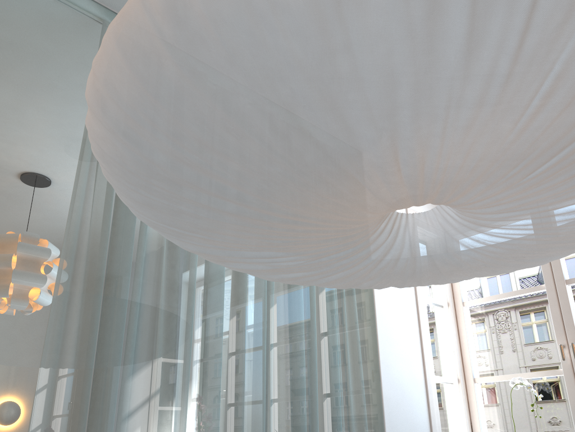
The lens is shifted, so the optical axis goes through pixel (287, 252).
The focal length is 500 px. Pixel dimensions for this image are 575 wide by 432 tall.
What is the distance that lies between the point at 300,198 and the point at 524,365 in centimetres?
6386

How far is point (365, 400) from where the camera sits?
263 cm

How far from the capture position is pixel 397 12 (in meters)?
0.61

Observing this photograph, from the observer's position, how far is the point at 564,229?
111 cm

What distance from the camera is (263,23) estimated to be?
2.13ft

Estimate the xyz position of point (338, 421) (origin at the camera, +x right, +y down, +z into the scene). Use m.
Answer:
(0.25, 0.83, 2.45)

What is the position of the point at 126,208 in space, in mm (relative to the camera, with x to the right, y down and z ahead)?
(-634, -177, 1958)

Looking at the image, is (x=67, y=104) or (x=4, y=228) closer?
(x=4, y=228)

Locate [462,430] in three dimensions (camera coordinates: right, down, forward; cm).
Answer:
(687, 692, 1949)

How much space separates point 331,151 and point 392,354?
2.30 metres

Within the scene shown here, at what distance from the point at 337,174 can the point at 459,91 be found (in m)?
0.24

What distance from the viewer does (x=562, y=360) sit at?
2941 mm

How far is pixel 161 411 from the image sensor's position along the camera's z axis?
1.83m

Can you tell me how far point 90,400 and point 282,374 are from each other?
89 cm

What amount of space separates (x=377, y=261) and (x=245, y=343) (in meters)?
1.05

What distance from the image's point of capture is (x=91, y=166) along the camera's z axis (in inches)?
74.9

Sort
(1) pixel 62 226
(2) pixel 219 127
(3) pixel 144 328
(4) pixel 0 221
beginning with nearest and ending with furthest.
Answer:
(2) pixel 219 127 → (4) pixel 0 221 → (1) pixel 62 226 → (3) pixel 144 328

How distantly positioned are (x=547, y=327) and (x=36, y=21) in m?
62.9

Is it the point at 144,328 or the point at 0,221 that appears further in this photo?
the point at 144,328

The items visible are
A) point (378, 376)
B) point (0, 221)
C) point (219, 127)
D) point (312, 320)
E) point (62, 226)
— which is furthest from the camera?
point (378, 376)

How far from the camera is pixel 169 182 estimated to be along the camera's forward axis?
3.19 feet

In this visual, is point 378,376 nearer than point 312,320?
No

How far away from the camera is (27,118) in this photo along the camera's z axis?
5.83 feet
